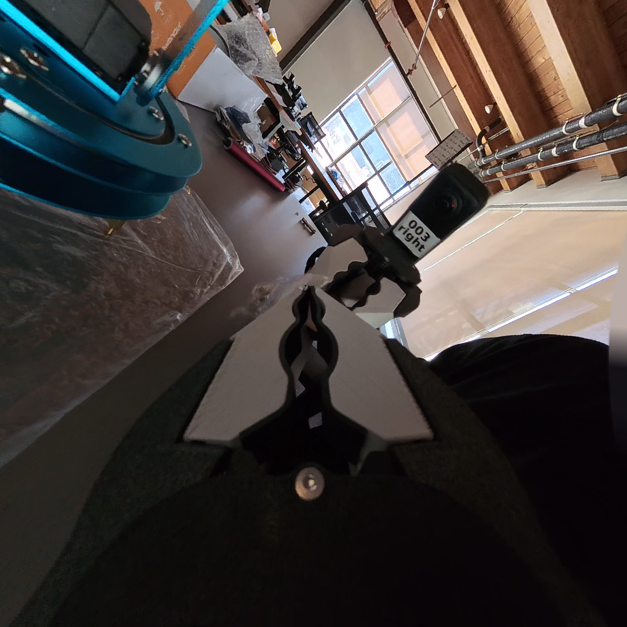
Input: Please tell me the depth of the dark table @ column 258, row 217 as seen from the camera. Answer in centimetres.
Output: 38.4
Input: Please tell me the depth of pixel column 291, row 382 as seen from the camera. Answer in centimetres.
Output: 7.9
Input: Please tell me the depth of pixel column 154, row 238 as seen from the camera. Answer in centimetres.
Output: 18.9
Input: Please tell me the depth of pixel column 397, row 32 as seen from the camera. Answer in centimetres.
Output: 467.3
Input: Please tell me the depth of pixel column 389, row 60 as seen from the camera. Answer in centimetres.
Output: 484.2
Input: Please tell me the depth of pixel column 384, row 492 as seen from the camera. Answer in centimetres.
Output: 5.0
